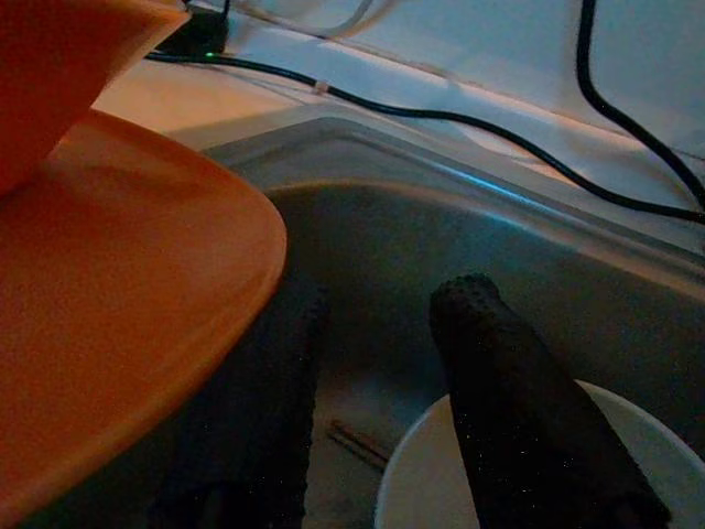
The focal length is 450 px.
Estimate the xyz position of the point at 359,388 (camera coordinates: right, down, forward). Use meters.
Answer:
(0.005, 0.090, 0.308)

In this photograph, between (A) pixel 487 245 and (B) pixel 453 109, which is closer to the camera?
(A) pixel 487 245

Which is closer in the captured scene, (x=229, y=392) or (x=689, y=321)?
(x=229, y=392)

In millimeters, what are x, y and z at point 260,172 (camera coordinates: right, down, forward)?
(-45, -42, 216)

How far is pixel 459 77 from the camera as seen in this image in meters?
0.324

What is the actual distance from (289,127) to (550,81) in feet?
0.587

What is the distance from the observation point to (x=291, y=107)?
1.018 ft

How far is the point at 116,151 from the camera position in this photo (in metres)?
0.167

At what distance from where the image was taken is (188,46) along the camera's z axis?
367mm

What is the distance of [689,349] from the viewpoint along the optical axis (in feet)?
0.766

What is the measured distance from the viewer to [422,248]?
262 mm

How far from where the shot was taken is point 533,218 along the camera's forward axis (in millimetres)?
247

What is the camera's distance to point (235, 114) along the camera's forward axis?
28.8 centimetres

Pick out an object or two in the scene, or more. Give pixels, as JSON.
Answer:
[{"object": "white bowl", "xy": [438, 476]}]

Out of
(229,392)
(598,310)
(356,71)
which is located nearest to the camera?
(229,392)

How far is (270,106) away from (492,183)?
0.523ft

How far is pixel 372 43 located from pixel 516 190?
17.2 cm

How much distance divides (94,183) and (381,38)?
0.861 ft
